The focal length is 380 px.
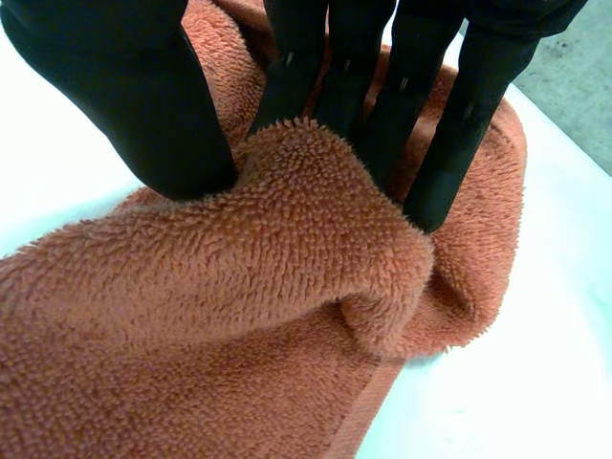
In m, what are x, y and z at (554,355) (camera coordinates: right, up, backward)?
(0.144, -0.074, -0.213)

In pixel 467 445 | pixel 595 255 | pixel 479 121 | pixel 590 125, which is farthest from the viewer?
pixel 590 125

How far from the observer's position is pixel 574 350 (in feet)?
0.735

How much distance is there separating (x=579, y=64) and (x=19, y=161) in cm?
67.5

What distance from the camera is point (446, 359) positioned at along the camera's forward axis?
0.580 ft

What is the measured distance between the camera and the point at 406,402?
15.7 cm

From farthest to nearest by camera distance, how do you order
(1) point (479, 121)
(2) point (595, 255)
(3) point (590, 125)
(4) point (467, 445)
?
(3) point (590, 125)
(2) point (595, 255)
(4) point (467, 445)
(1) point (479, 121)

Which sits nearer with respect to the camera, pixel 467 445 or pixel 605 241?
pixel 467 445

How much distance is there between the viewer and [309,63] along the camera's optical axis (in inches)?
5.06

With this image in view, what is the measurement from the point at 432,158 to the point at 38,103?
0.158m

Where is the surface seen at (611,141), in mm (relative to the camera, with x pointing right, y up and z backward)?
(450, 124, -543)

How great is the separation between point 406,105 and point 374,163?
0.072ft

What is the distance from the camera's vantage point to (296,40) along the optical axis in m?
0.123

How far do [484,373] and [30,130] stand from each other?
9.02 inches

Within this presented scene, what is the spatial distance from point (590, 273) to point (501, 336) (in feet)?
0.488

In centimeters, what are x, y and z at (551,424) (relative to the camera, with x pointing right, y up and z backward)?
(12.4, -9.9, -18.6)

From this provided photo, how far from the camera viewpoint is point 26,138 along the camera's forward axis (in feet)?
0.486

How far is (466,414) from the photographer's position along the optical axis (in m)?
0.168

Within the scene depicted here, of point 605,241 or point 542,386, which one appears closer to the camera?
point 542,386

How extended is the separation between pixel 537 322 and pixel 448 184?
157mm

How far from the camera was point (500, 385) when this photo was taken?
0.602 feet

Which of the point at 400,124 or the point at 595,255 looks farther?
the point at 595,255

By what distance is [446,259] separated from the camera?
0.142 metres
